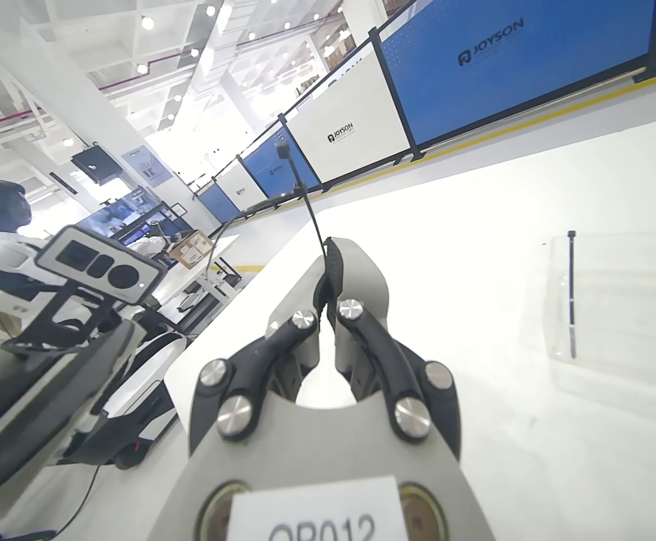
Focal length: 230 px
Q1. If I'm looking through this camera, how far away is point (x=348, y=333)? Round it.
A1. 0.08 meters

Q2. How far does point (x=557, y=56) sit from point (x=577, y=448)? Round it.
A2. 2.22 meters

Q3. Can you tell how far point (x=118, y=495) is from the camera? Round it.
A3. 1.19 meters

Q4. Give me the direct distance from point (x=263, y=52) to point (x=167, y=172). Round it.
A4. 2.99 meters

Q5. If I'm looking through this camera, how far away is point (x=167, y=172)? Round it.
A5. 3.64 meters

Q6. Depth to point (x=557, y=56), please. Round it.
A6. 1.42 meters

Q7. Which of these is closer to the viewer: point (x=263, y=52) or point (x=577, y=448)?
A7. point (x=577, y=448)

